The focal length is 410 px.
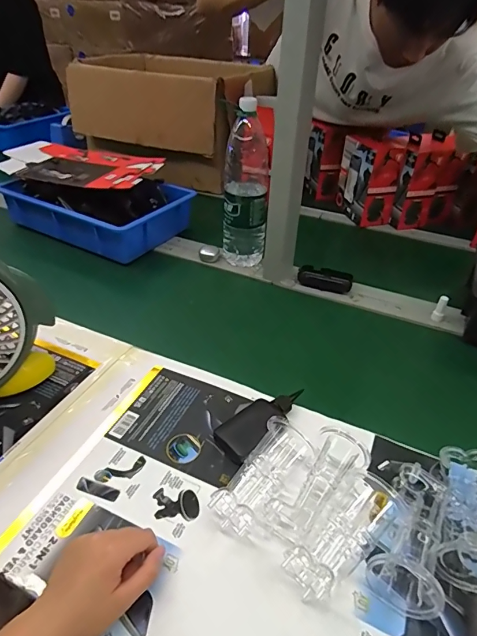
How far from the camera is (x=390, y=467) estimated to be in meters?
0.519

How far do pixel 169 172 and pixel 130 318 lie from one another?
1.897 feet

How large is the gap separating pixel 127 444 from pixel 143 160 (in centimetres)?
76.9

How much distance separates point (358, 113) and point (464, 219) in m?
0.417

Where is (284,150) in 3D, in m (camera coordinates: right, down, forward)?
(0.078, -0.283, 0.699)

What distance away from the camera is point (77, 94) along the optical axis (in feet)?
4.058

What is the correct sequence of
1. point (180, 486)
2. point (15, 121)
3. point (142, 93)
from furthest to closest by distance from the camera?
point (15, 121) > point (142, 93) > point (180, 486)

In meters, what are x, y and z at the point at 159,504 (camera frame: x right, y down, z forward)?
(-0.090, 0.211, 0.469)

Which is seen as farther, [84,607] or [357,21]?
[357,21]

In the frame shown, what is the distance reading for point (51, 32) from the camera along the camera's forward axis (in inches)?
90.30

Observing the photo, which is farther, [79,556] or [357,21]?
[357,21]

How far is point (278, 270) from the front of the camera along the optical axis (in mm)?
860

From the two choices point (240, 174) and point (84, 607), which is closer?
point (84, 607)

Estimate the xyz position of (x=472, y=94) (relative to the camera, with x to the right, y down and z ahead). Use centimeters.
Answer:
(46.7, -44.5, 82.4)

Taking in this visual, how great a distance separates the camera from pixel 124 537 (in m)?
0.384

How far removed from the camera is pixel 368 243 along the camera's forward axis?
1.133 m

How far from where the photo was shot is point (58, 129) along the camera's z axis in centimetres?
149.3

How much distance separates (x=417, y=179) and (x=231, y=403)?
2.594ft

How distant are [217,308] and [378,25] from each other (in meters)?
0.596

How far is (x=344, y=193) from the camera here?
1.144 m

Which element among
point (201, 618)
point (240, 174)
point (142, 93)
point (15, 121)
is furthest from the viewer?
point (15, 121)

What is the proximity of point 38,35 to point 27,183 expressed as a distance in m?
1.275

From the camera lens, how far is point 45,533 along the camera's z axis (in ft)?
1.433
